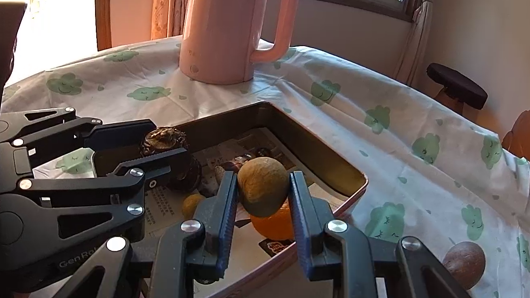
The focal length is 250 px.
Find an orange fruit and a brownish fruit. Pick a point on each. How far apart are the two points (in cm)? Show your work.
Orange fruit: at (276, 227), depth ~ 17.0 cm
Brownish fruit: at (263, 179), depth ~ 10.6 cm
Offset across the image ~ 5.6 cm
Depth offset = 17.0 - 10.6 = 6.4 cm
Distance = sqrt(offset across the image**2 + depth offset**2) = sqrt(5.6**2 + 6.4**2) = 8.5 cm
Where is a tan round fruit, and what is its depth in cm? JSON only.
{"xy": [189, 205], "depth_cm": 17.7}
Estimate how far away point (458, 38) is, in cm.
169.0
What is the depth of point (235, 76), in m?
0.409
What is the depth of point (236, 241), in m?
0.179
